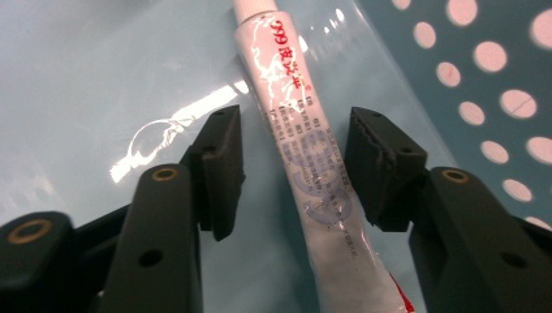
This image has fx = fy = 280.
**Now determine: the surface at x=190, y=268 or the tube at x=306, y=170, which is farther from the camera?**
the tube at x=306, y=170

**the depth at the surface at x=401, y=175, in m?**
about 0.073 m

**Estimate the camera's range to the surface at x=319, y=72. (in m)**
about 0.109 m

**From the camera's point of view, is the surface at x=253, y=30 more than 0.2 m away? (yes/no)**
no

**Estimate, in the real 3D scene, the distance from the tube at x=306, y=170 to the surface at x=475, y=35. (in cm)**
about 5.9 cm

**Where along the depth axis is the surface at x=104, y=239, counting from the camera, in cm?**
about 6.8 cm

